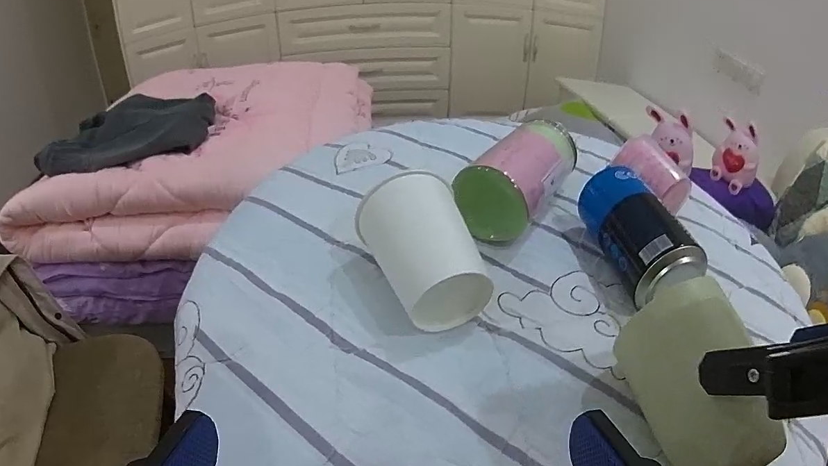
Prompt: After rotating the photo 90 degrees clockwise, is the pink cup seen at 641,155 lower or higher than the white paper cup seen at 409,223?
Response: Lower

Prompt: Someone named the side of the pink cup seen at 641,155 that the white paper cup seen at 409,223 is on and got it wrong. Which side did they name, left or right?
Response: Right

